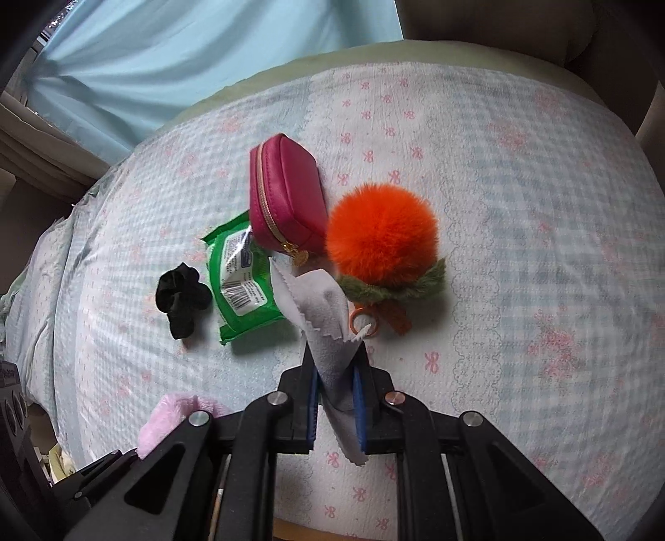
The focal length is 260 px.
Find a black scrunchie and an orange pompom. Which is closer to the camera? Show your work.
Black scrunchie: at (181, 291), depth ≈ 21.0 cm
Orange pompom: at (382, 239), depth ≈ 14.0 cm
Compare the depths: 14.0 < 21.0
Closer: orange pompom
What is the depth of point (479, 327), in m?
0.17
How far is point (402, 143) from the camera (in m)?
0.22
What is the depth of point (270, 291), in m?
0.20
